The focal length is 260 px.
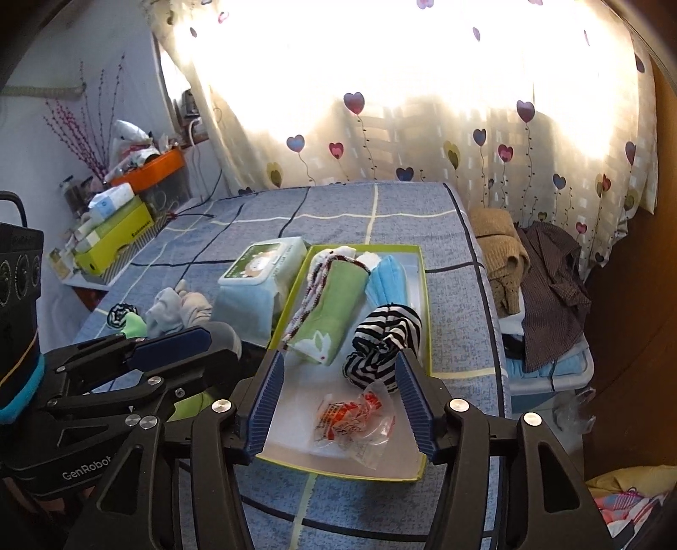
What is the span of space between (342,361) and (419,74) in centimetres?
63.8

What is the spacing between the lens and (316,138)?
58.8 cm

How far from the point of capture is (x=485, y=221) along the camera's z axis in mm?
514

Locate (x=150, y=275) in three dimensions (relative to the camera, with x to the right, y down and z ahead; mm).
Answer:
(-408, -26, 463)

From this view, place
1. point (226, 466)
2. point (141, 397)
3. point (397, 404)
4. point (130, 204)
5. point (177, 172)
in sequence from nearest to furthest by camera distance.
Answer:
point (226, 466) < point (141, 397) < point (397, 404) < point (130, 204) < point (177, 172)

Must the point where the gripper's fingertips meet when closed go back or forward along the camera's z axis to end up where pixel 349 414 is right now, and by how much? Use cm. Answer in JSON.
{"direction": "forward", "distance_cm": 6.2}

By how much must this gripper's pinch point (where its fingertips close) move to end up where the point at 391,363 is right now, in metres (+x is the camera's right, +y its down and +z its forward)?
(0.046, 0.029, 0.087)

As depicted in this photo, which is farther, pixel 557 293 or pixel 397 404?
pixel 557 293

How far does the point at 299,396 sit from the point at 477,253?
11.80 inches

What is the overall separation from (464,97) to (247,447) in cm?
70.4

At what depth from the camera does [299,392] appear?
24.2 cm

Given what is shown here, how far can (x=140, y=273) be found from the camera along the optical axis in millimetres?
481

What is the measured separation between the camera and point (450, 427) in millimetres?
70

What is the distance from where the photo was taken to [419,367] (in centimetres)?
10.0

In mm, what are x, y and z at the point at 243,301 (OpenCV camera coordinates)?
(-101, 15, 267)

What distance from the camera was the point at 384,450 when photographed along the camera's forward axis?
0.17 m

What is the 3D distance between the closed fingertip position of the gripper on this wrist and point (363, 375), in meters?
0.12

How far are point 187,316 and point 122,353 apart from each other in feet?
0.59

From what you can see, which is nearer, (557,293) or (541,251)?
(557,293)

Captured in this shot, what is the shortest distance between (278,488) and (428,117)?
2.404 feet

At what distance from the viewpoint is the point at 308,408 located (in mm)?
228

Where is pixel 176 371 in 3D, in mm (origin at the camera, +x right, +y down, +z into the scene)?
(-78, 41, 104)

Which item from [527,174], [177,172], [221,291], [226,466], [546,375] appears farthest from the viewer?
[177,172]

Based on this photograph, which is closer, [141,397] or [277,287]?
[141,397]

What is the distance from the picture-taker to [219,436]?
0.205 feet

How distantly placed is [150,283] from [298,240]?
1.158 ft

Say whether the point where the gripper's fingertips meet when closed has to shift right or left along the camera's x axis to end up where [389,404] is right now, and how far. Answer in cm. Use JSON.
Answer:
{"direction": "right", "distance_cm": 4.3}
